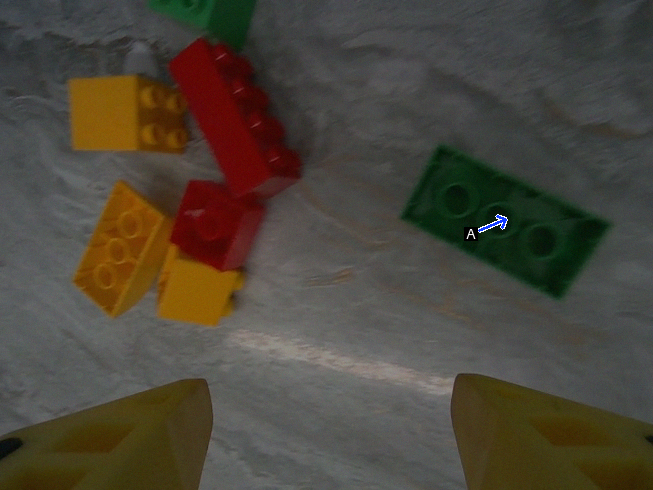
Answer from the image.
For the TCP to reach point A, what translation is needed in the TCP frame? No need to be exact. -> right: 6 cm, up: 2 cm, forward: 6 cm
